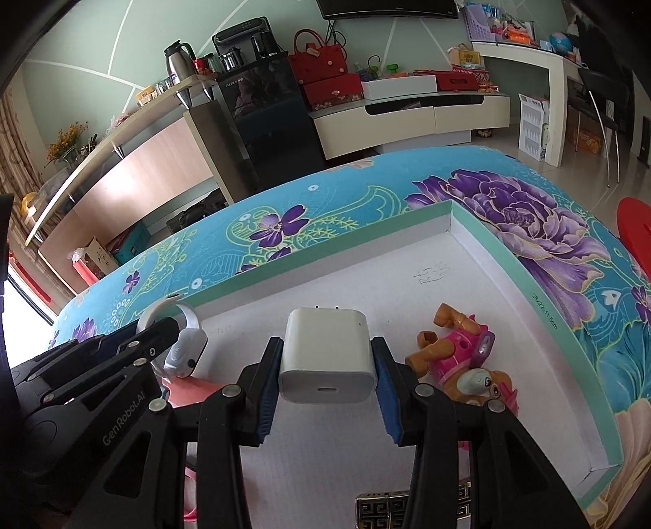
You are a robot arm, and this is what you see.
I'd like to know the width of the white charger at (326, 364). [centimeters] Return JSON. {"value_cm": 3.8}
Quick one: depth of the white charger at (326, 364)? [centimeters] Return JSON. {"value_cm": 9.6}
Need depth of the white tray at (322, 456) from the camera. [centimeters] Return JSON. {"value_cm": 11.2}
